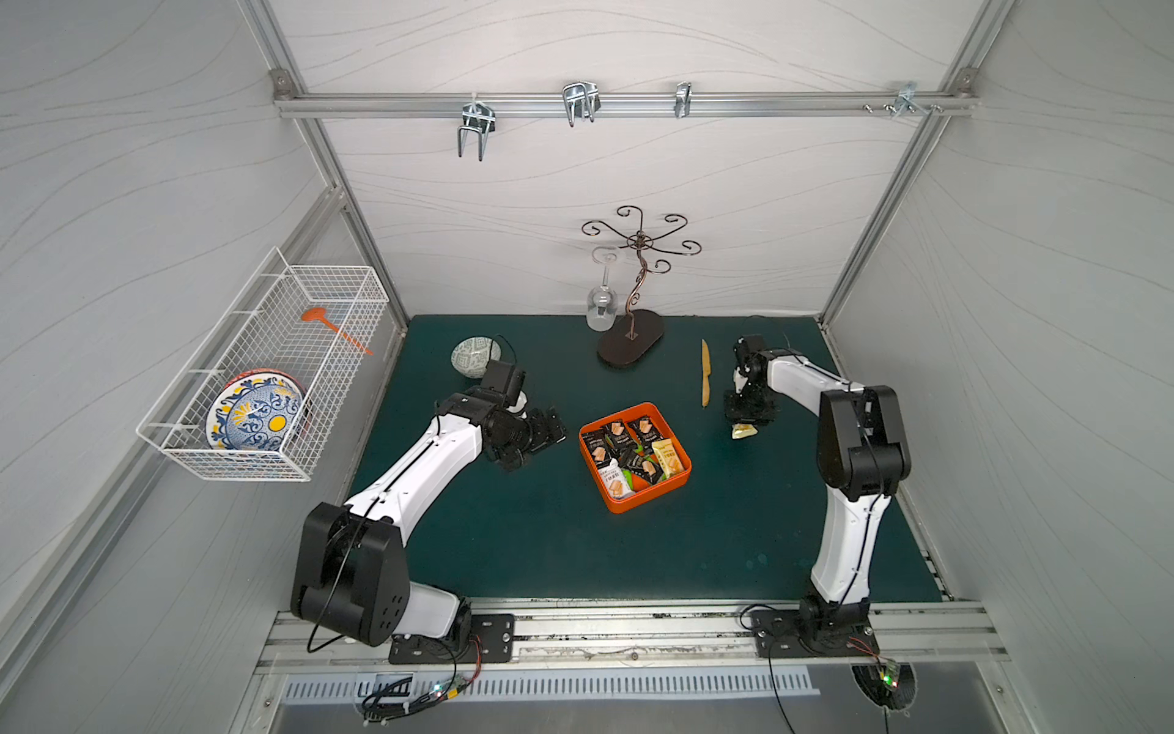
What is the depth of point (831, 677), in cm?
71.6
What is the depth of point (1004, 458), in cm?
73.7
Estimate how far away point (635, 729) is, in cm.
67.4
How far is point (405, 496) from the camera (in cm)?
47.2
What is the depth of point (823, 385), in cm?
63.2
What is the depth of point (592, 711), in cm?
69.4
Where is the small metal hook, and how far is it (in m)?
(682, 106), 0.794 m
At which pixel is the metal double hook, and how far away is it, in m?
(477, 115), 0.799 m
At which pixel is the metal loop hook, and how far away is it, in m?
(583, 96), 0.787 m
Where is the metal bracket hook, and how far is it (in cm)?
(905, 99), 78.2 cm
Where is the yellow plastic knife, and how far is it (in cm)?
(706, 359), 114.4 cm
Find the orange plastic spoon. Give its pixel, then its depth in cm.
(313, 314), 79.3 cm
